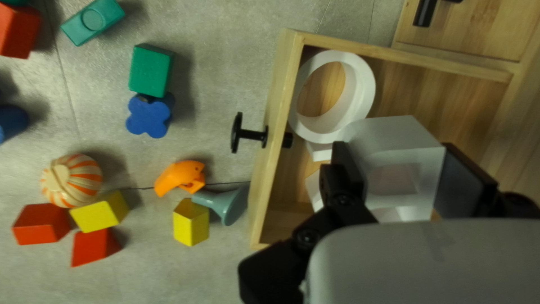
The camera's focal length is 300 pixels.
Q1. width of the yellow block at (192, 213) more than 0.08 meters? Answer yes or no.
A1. no

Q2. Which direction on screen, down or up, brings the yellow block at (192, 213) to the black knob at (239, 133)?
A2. up

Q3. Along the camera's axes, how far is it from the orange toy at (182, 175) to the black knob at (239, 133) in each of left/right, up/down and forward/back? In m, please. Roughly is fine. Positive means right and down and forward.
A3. [0.07, -0.04, -0.12]

